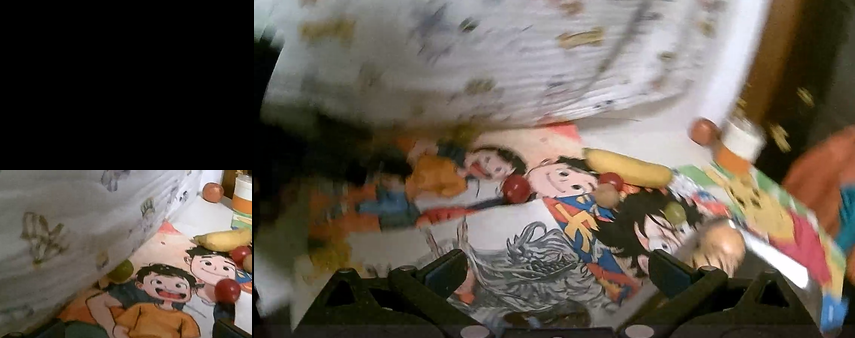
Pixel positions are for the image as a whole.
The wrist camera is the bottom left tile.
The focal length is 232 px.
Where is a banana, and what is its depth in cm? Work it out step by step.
Location: (225, 239)
Edge pixels: (222, 230), (225, 252)
Span in the image = sqrt((225 - 222)**2 + (252 - 230)**2) = 22 px
Actual span ~ 3.5 cm
Depth = focal length * actual span / span in the image = 232 * 3.5 / 22 = 36.9 cm
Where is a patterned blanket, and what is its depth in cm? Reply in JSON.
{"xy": [27, 188], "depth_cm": 9.9}
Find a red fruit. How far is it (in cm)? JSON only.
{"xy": [227, 291], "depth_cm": 23.8}
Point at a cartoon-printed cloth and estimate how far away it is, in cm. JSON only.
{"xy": [158, 329], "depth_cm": 20.4}
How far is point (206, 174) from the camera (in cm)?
67.9
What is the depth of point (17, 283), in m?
0.113
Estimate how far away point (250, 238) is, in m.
0.387
